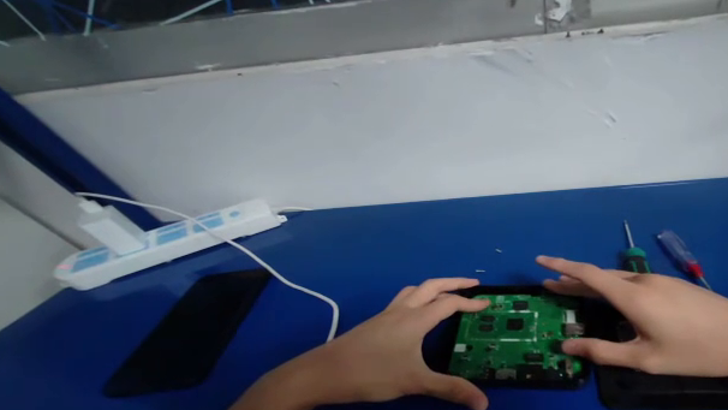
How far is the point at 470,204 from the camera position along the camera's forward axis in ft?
1.741

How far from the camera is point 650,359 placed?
0.177 metres

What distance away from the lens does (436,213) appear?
52.4 centimetres

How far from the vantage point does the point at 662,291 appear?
186 millimetres

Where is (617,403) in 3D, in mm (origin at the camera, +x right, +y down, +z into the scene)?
(161, 175, 198)

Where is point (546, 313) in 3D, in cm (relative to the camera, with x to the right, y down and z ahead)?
(14.6, 11.9, 27.6)

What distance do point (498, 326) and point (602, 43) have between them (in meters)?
0.384

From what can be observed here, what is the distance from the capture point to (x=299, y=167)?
0.577 meters

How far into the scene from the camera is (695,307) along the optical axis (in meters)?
0.170

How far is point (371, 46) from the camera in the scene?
0.504 metres

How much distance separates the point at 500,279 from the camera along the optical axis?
33.6cm

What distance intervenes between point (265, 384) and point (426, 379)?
0.306 ft

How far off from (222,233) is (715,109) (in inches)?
26.06

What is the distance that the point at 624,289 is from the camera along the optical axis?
7.73 inches

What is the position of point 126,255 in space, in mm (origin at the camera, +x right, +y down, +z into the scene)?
(-267, 86, 586)

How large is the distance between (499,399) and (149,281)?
0.484 metres
